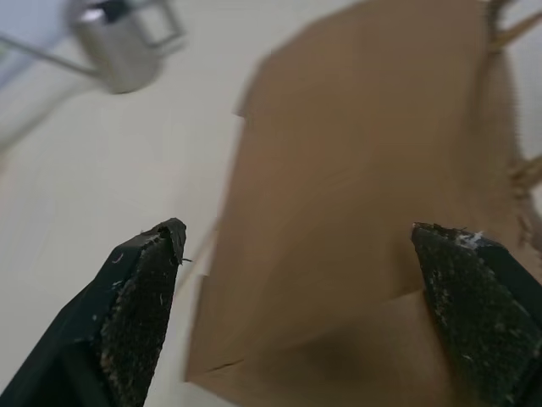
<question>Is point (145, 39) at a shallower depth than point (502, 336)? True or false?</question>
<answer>False</answer>
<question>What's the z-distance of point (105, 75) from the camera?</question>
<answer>14.2 inches</answer>
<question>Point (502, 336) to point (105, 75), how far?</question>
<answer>16.1 inches</answer>
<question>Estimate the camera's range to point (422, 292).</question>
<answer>3.7 inches</answer>
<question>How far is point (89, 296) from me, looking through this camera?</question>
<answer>2.5 inches</answer>
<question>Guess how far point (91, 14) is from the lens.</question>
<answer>13.1 inches</answer>
